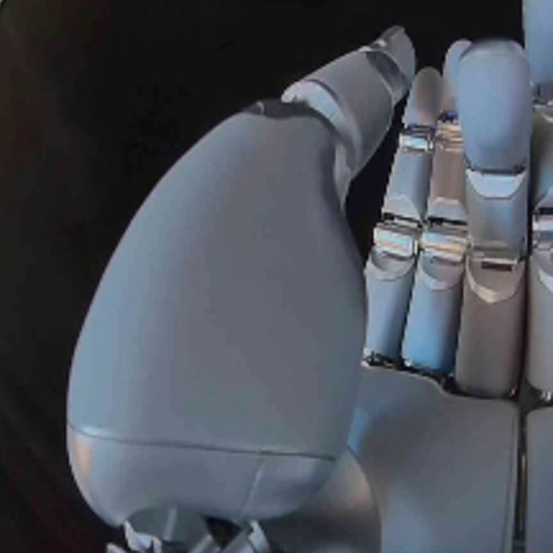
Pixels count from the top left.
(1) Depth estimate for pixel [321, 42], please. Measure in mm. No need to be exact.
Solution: 561 mm
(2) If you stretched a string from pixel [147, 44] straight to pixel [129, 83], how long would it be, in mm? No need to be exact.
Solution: 77 mm
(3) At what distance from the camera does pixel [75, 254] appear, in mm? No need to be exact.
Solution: 693 mm
